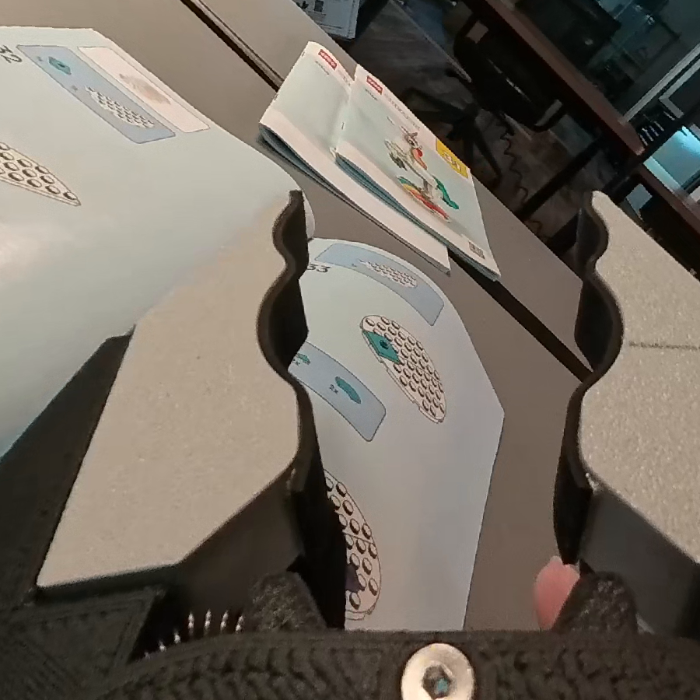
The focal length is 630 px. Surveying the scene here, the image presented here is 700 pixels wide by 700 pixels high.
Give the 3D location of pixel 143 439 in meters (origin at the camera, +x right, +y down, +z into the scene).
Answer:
(-0.024, 0.010, 0.084)

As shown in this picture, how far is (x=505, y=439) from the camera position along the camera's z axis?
269 millimetres

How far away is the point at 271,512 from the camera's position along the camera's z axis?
75mm

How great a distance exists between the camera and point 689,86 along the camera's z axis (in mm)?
1667

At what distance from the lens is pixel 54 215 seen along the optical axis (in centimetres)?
18.4

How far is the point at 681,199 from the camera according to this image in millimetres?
1994

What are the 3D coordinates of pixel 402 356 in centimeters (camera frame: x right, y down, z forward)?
(2.0, 0.0, 22.1)

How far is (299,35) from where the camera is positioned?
1.462ft

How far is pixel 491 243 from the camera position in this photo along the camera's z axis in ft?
1.382

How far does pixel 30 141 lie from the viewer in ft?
0.647

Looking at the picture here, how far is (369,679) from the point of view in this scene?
0.056m
